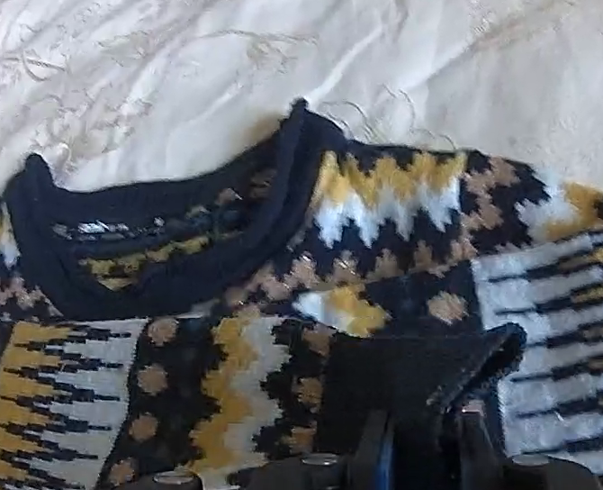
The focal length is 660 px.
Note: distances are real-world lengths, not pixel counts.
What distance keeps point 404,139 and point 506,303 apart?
0.293 ft

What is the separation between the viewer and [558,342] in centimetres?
19.2

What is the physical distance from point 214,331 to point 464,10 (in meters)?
0.19

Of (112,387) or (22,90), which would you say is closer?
(112,387)

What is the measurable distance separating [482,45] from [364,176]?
8.4 centimetres

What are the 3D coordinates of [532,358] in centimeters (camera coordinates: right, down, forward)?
(7.0, 3.5, 19.4)

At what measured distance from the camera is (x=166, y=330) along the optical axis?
248mm

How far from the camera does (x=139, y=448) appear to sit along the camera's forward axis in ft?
0.74

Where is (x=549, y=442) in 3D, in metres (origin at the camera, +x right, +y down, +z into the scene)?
(0.071, 0.058, 0.179)

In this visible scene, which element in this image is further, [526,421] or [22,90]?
[22,90]

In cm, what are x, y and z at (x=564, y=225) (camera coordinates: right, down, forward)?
(9.0, -0.7, 21.7)

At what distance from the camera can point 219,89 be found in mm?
329

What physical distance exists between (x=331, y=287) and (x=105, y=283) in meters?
0.11

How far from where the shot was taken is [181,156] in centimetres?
31.6

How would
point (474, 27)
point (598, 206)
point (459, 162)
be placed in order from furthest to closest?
point (474, 27) → point (459, 162) → point (598, 206)

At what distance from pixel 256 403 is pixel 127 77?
0.23 m

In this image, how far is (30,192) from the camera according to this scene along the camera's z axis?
0.34 metres

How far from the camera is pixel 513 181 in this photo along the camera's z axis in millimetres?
232

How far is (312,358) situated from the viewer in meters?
0.21

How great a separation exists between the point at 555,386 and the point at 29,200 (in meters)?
0.27

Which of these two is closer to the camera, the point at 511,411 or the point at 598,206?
the point at 511,411

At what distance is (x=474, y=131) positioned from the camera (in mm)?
255

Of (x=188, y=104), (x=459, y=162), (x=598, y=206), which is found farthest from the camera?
(x=188, y=104)
